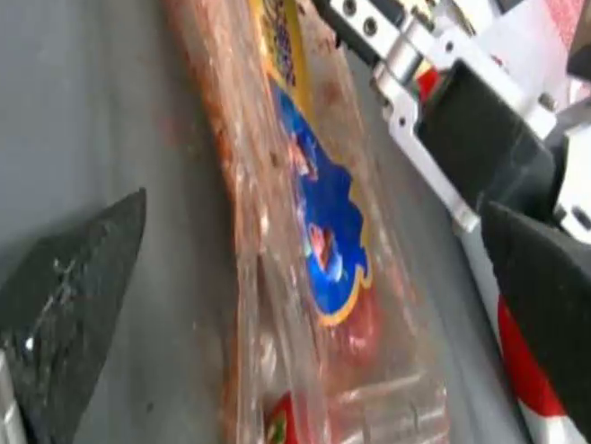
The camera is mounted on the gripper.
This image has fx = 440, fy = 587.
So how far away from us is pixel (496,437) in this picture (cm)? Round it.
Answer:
~30 cm
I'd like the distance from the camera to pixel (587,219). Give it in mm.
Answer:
~152 mm
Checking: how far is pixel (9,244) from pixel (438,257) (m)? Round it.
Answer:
~0.29 m
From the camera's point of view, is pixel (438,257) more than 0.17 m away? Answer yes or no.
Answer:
yes
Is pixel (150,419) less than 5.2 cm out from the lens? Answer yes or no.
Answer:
no
